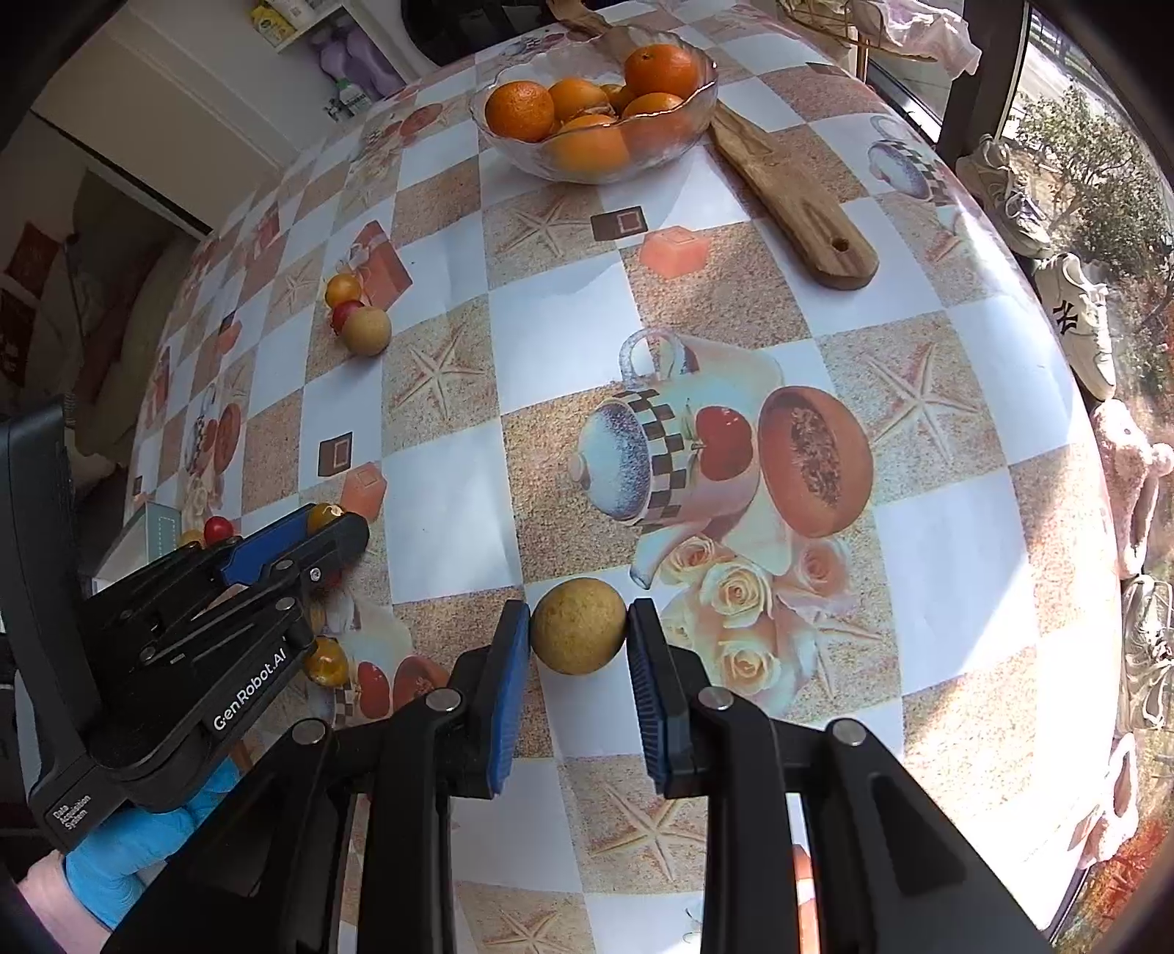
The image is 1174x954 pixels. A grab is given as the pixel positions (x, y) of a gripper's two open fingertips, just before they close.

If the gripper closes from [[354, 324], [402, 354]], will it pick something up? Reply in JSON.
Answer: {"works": false, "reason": "blocked"}

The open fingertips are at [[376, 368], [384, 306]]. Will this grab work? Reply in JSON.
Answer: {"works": true}

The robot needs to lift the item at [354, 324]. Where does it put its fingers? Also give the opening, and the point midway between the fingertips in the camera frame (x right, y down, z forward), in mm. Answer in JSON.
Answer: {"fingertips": [[371, 374], [380, 306]], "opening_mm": 41, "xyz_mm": [-101, -82, 202]}

